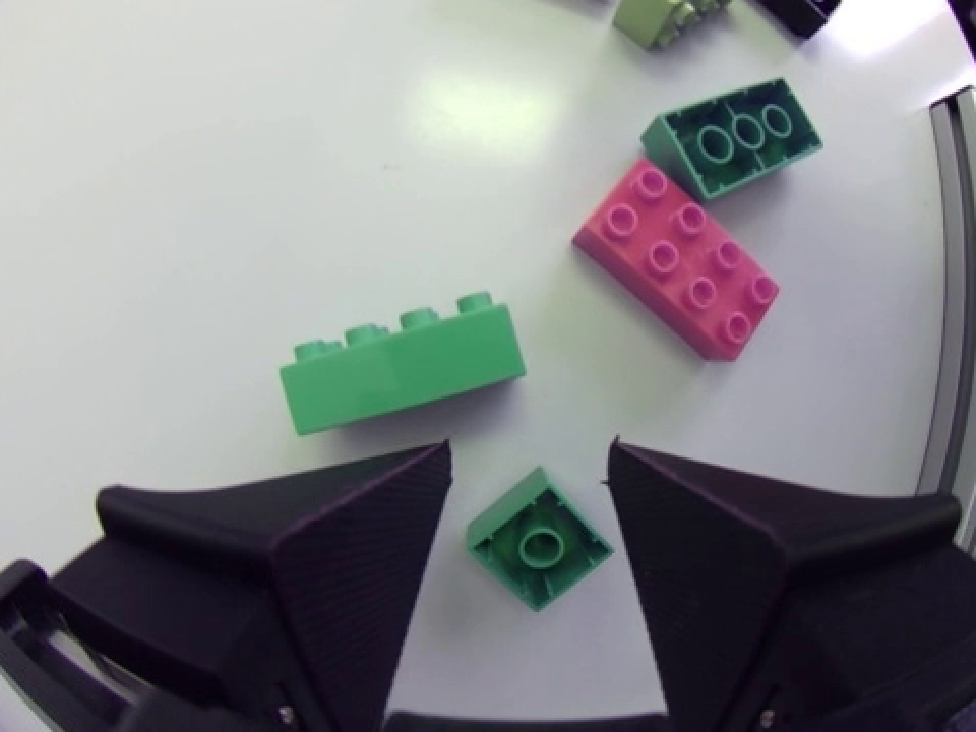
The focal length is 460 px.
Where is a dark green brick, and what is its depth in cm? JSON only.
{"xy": [730, 139], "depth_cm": 13.5}
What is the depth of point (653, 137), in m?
0.138
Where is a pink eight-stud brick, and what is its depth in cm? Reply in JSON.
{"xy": [680, 259], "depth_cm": 13.2}
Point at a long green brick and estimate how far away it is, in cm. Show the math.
Location: (401, 367)
Edge pixels: (390, 329), (412, 407)
Apparent size = √((412 - 390)² + (407 - 329)²) = 81 px
Real size ≈ 2.0 cm
Distance from the camera = focal length × real size / apparent size = 460 × 2.0 / 81 = 11.4 cm
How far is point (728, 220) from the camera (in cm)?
15.4
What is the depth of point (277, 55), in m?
0.140
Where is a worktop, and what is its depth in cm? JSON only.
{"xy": [905, 407], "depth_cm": 16.2}
